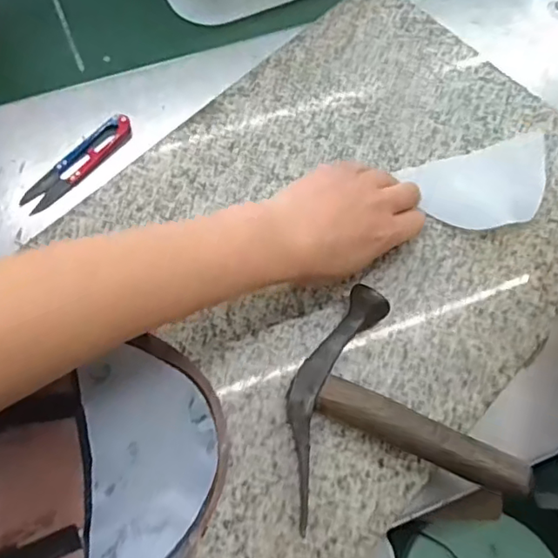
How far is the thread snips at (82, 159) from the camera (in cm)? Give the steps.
Endpoints: (22, 206), (127, 116)
True size ≈ 10.8 cm
Apparent size = sqrt((127 - 22)^2 + (206 - 116)^2) = 138 px
Focal length ≈ 560 px
Depth = focal length * true size / apparent size = 560 * 10.8 / 138 = 43.8 cm
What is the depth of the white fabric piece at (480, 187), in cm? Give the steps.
Endpoints: (399, 180), (544, 137)
True size ≈ 11.5 cm
Apparent size = sqrt((544 - 399)^2 + (180 - 137)^2) = 151 px
Depth = focal length * true size / apparent size = 560 * 11.5 / 151 = 42.6 cm
